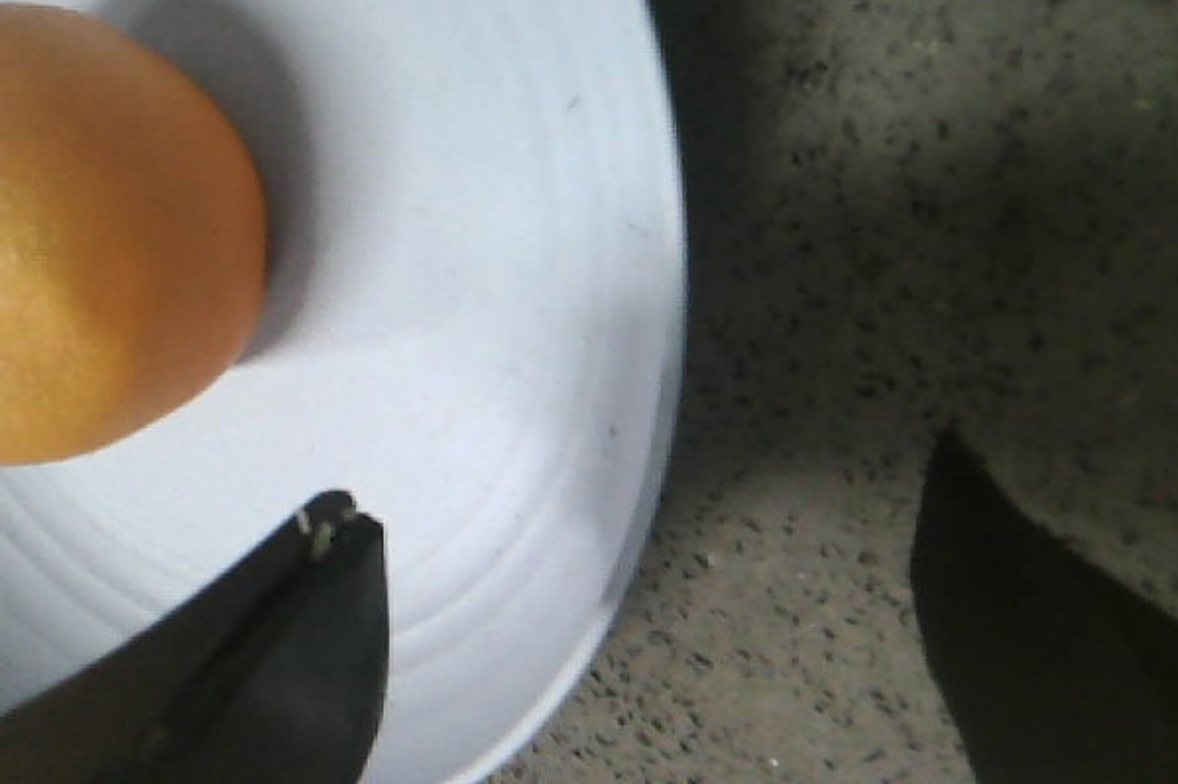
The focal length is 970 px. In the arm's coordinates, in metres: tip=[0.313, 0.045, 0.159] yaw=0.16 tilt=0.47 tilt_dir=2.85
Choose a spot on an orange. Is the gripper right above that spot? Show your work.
Orange: pixel (132, 223)
Going straight down, the gripper lands at: (762, 442)
Offset right in the picture ≈ -0.079 m
Offset up in the picture ≈ 0.039 m
Picture right, in the arm's axes = (cos(yaw), sin(yaw)) = (cos(0.16), sin(0.16)) = (0.987, 0.159)
Picture up, in the arm's axes = (-sin(yaw), cos(yaw)) = (-0.159, 0.987)
Move = offset right × picture right + offset up × picture up = -0.079 × (0.987, 0.159) + 0.039 × (-0.159, 0.987) = (-0.084, 0.026) m
Target = tip + move = (0.313, 0.045) + (-0.084, 0.026) = (0.229, 0.071) m
Length of the move = √((-0.084)² + 0.026²) = 0.088 m
Lined up (within 0.02 m)? 0.088 ≥ 0.02, so no
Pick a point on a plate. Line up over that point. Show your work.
Plate: pixel (413, 18)
Going straight down, the gripper lands at: (762, 442)
Offset right in the picture ≈ -0.058 m
Offset up in the picture ≈ 0.070 m
Picture right, in the arm's axes = (cos(yaw), sin(yaw)) = (cos(0.16), sin(0.16)) = (0.987, 0.159)
Picture up, in the arm's axes = (-sin(yaw), cos(yaw)) = (-0.159, 0.987)
Move = offset right × picture right + offset up × picture up = -0.058 × (0.987, 0.159) + 0.070 × (-0.159, 0.987) = (-0.068, 0.060) m
Target = tip + move = (0.313, 0.045) + (-0.068, 0.060) = (0.245, 0.105) m
Length of the move = √((-0.068)² + 0.060²) = 0.091 m
Lined up before the move (within 0.02 m)? 0.091 ≥ 0.02, so no
